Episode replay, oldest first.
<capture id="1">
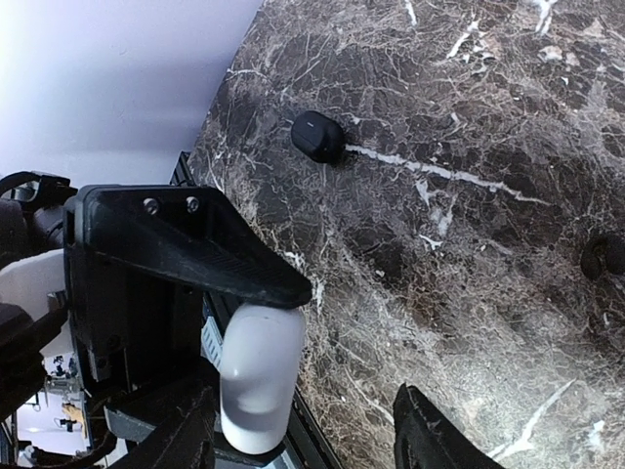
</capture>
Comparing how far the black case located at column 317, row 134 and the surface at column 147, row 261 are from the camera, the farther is the black case located at column 317, row 134.
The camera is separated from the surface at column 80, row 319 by 12 centimeters.
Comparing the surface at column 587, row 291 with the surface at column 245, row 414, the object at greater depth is the surface at column 587, row 291.
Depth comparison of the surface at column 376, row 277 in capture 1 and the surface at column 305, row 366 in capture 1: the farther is the surface at column 305, row 366 in capture 1.
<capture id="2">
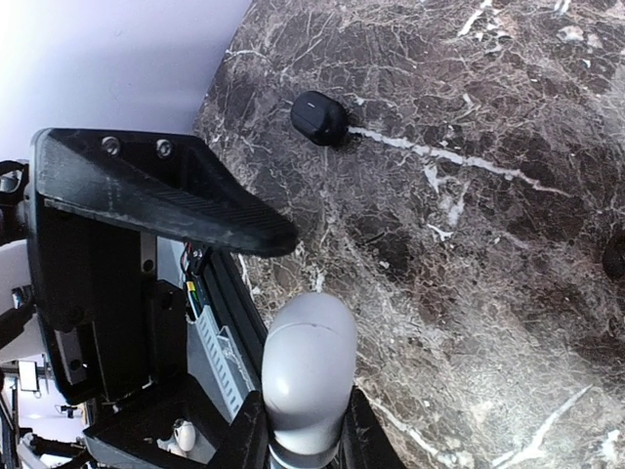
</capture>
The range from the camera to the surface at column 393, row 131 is 23 centimeters.
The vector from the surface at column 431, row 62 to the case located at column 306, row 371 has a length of 22 centimeters.
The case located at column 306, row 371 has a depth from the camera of 7 centimeters.
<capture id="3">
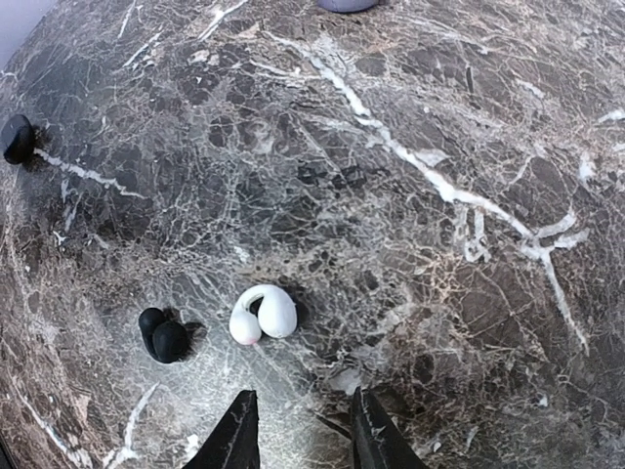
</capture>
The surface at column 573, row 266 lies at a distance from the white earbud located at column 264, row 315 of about 12 centimeters.
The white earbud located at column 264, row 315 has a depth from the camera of 12 centimeters.
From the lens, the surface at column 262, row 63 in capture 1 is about 43 centimeters away.
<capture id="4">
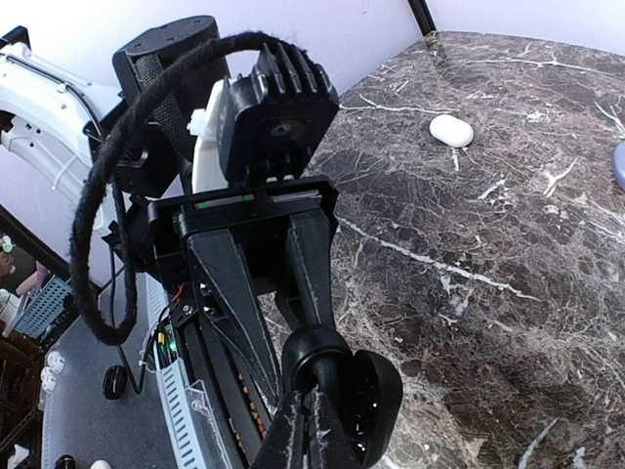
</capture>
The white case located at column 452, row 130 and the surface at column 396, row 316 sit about 24 centimeters from each other.
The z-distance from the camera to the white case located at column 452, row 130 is 37 centimeters.
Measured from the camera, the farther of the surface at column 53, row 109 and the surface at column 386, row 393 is the surface at column 53, row 109.
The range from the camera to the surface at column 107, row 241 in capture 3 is 17 centimeters.
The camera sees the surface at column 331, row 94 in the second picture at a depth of 28 centimeters.
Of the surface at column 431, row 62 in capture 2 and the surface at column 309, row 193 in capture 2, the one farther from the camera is the surface at column 309, row 193 in capture 2.
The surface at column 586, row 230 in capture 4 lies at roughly 23 centimeters from the camera.
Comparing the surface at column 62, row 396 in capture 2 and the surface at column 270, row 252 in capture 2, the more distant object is the surface at column 62, row 396 in capture 2.
